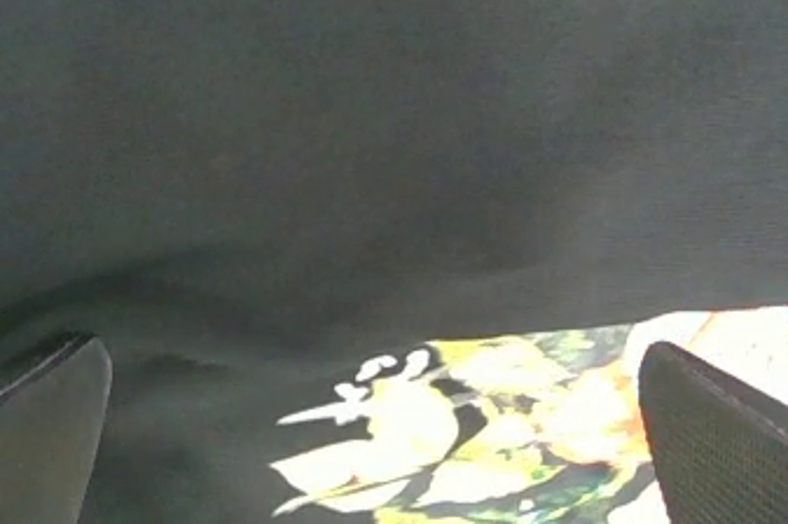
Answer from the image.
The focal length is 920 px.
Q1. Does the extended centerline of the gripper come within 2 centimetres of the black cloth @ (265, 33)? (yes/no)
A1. No.

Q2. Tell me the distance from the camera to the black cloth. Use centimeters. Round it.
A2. 13 centimetres.

